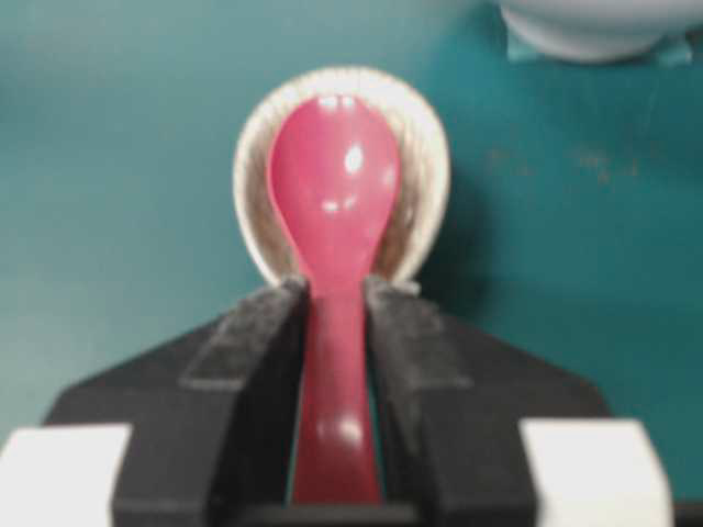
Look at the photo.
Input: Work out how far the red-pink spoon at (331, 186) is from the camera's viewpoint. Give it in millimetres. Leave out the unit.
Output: 197
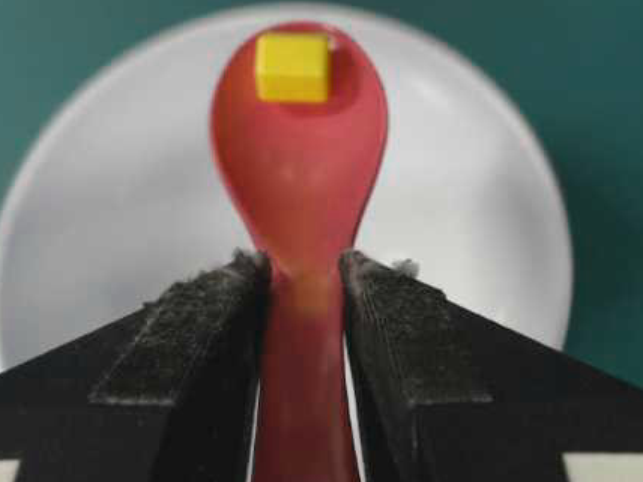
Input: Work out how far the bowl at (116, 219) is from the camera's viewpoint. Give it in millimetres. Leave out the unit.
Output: 299
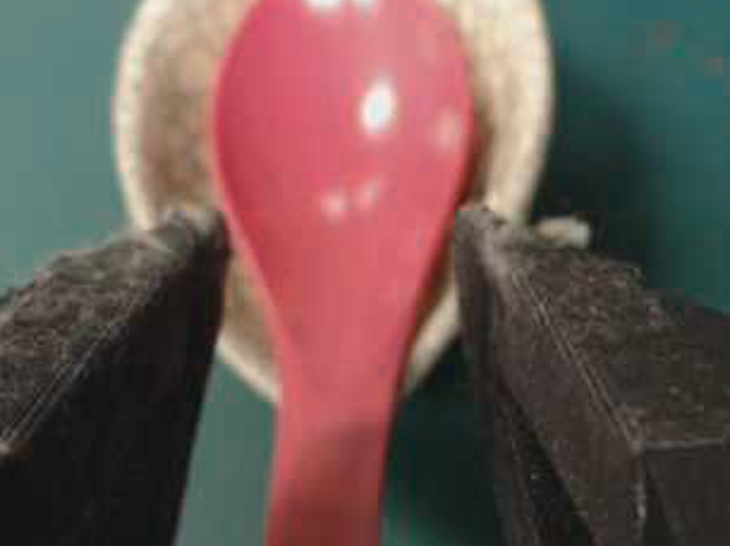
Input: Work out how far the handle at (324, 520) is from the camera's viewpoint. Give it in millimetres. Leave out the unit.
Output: 165
